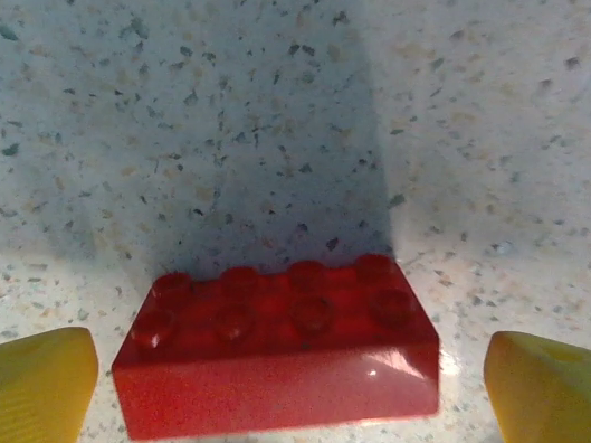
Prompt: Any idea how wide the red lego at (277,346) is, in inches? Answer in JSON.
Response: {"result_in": 1.4}

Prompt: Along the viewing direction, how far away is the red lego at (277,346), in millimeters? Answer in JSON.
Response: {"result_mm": 84}

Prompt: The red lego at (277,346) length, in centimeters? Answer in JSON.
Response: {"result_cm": 6.2}

